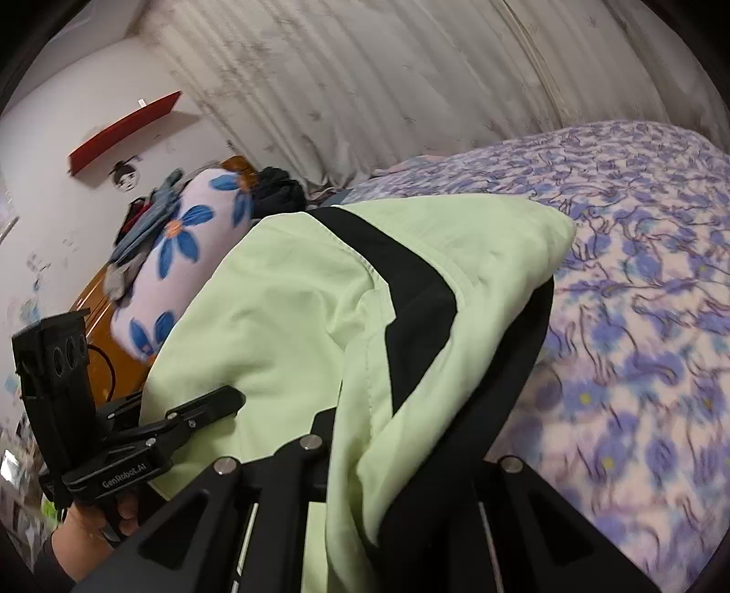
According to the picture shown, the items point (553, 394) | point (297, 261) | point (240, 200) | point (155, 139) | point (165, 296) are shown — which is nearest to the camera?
point (297, 261)

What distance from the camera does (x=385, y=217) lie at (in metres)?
0.193

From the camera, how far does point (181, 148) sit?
107.8 cm

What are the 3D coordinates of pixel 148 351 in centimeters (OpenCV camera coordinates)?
(-53.5, 9.2, 53.0)

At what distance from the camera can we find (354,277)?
0.586 feet

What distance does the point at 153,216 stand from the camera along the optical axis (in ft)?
1.970

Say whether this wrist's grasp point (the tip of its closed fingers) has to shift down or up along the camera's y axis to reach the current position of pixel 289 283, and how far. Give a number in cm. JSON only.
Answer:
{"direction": "up", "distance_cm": 5.9}

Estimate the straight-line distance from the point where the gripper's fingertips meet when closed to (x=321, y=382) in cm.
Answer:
3.8

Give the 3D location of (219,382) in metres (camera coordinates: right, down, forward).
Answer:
(-0.099, 0.046, 0.166)

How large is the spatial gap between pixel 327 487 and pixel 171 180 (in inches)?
42.52

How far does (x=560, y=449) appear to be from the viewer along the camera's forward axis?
0.192m

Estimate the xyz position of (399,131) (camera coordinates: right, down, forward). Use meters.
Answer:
(0.141, -0.781, 1.006)

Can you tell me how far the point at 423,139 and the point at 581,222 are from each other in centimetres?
89.2

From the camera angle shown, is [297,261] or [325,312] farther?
[297,261]

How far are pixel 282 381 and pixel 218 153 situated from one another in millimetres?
1650

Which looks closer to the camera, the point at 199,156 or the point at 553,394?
the point at 553,394

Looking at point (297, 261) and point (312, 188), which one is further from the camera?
point (312, 188)

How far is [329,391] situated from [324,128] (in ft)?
4.114

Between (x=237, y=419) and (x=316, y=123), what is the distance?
126.4 centimetres

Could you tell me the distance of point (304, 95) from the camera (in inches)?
36.11

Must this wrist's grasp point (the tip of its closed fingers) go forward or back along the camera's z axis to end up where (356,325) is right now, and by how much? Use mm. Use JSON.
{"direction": "forward", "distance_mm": 29}

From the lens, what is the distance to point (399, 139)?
1044 millimetres

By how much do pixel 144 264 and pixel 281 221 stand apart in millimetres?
636

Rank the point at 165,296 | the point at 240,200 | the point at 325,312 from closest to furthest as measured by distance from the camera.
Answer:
the point at 325,312
the point at 165,296
the point at 240,200

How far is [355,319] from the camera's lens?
6.31 inches

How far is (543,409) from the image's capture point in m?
0.229

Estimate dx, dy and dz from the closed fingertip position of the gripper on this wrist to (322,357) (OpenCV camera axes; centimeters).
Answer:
(-2.7, -1.1, 3.5)
